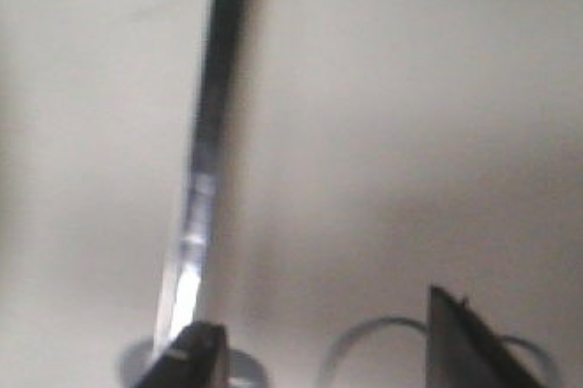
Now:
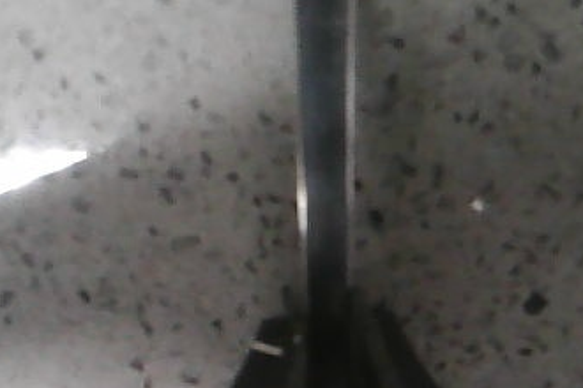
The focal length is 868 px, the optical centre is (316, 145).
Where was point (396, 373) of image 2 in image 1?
on the gripper
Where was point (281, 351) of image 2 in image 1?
on the gripper
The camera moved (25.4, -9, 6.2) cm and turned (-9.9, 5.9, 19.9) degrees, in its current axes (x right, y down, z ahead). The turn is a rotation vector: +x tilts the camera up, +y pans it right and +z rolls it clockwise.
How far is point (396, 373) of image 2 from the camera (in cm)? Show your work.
Same point in image 1: it moves with the camera, so can't triangulate
Estimated depth ≈ 9.4 cm
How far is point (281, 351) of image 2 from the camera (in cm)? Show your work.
Same point in image 1: it moves with the camera, so can't triangulate
Estimated depth ≈ 10.1 cm
